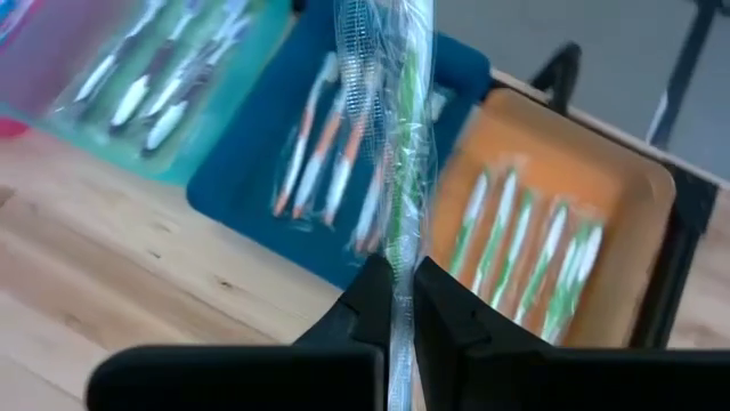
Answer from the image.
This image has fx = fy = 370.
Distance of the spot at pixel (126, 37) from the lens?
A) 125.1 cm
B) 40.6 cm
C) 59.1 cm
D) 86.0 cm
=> B
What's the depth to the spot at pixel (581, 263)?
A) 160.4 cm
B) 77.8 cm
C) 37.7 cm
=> C
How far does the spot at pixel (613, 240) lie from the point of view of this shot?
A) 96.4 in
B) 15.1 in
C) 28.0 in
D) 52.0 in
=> B
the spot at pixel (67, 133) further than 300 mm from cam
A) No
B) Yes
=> B
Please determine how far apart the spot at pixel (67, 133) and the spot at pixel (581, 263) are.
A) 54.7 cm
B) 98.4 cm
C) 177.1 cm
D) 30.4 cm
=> A
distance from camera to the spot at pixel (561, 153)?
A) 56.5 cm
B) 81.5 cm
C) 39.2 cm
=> C
